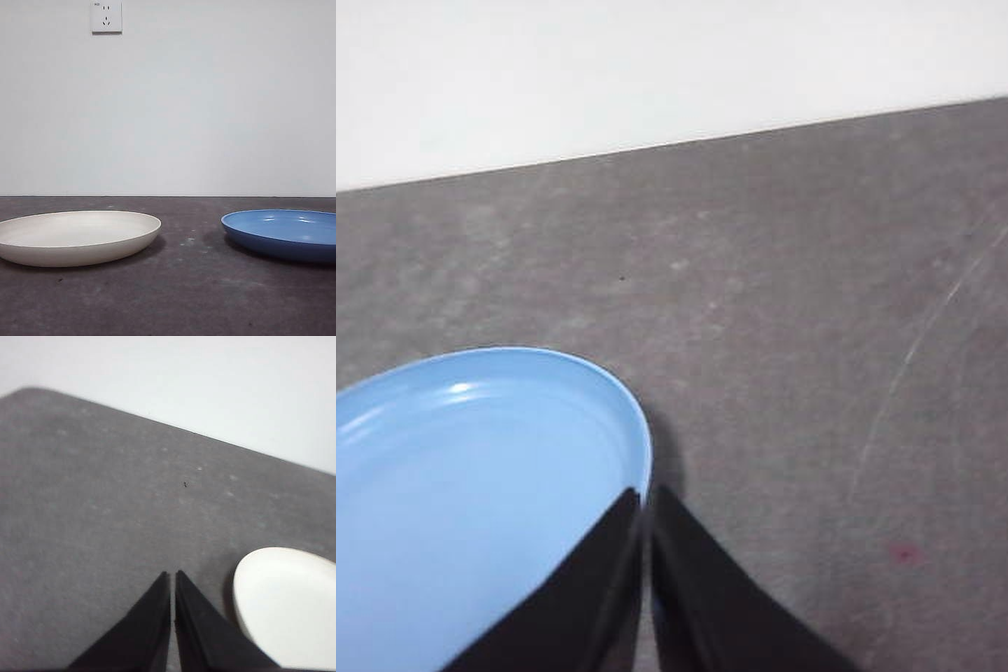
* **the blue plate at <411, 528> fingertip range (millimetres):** 199
